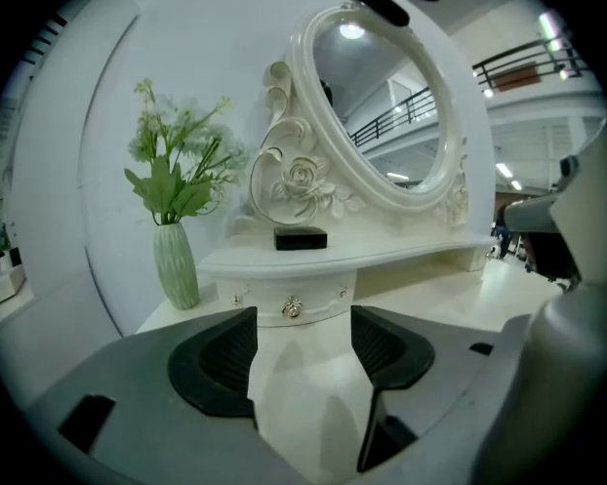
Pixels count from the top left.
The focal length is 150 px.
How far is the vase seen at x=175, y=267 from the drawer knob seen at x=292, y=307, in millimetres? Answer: About 150 millimeters
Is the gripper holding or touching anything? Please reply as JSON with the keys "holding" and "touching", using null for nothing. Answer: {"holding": null, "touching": null}
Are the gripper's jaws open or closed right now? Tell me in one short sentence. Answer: The gripper is open.
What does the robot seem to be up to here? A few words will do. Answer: Possibly reaching toward a dressing table
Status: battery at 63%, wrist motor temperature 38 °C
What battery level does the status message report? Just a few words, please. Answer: 63%
